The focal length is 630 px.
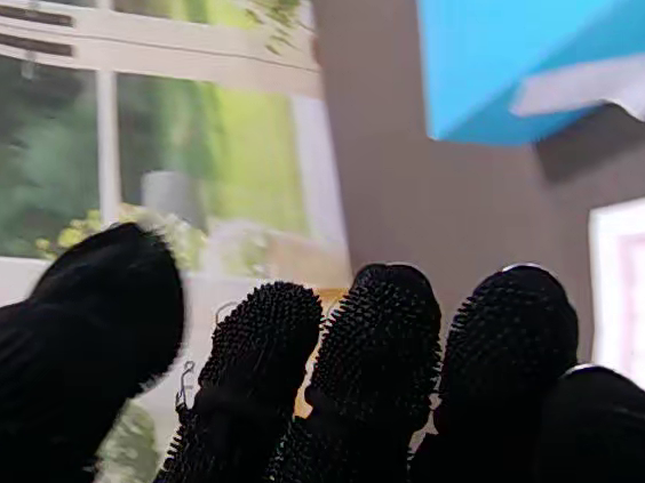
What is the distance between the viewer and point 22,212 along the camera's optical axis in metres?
0.447

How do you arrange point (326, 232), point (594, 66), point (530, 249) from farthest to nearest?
point (326, 232) > point (530, 249) > point (594, 66)

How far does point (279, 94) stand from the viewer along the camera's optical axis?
2.005ft

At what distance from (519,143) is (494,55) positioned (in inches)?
2.86

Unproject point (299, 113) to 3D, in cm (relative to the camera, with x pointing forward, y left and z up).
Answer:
(60.9, 2.5, 12.1)

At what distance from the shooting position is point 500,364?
0.093m

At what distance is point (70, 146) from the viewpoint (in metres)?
0.488

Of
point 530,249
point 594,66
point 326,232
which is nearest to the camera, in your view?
point 594,66

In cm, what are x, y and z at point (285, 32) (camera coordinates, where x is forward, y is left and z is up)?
(65.0, 4.1, 21.0)

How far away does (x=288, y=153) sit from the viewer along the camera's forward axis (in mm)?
582

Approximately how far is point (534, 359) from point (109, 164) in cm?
45.9

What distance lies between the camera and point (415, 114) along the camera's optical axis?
0.463 meters

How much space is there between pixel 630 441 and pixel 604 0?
0.189 metres

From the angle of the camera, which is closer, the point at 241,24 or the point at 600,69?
the point at 600,69

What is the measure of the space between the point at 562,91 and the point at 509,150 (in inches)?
3.08

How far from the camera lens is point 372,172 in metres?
0.521

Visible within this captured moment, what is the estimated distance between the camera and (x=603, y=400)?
0.285 feet

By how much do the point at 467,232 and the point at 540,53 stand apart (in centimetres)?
15.5

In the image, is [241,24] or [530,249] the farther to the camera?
[241,24]

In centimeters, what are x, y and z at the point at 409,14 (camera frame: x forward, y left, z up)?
(47.8, -6.0, 16.3)

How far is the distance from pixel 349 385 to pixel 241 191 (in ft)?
1.480

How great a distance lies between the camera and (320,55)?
638 millimetres
